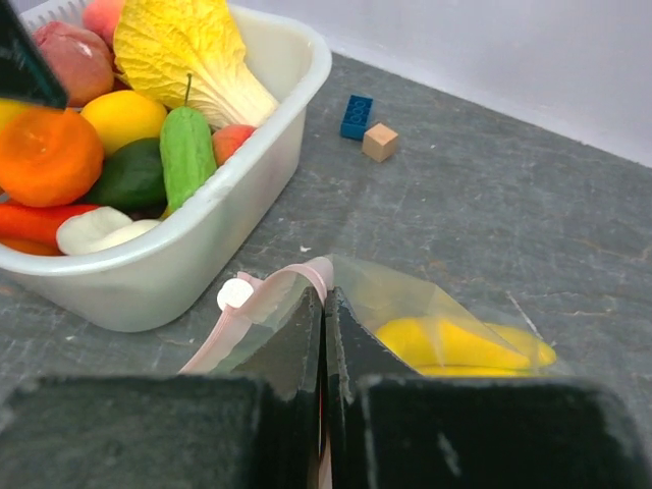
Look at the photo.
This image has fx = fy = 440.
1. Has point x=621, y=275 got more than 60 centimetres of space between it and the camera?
No
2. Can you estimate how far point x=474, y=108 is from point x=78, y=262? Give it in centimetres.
The 3D distance between point x=78, y=262 and point x=474, y=108 comes to 54.5 centimetres.
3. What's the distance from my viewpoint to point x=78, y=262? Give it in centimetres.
The estimated depth of point x=78, y=262 from the camera is 25.9 centimetres.
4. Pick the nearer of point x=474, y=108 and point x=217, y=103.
Of point x=474, y=108 and point x=217, y=103, nearest the camera position is point x=217, y=103.
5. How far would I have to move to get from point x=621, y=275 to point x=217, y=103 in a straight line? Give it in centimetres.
Measured point to point, point x=621, y=275 and point x=217, y=103 are 45.6 centimetres apart.
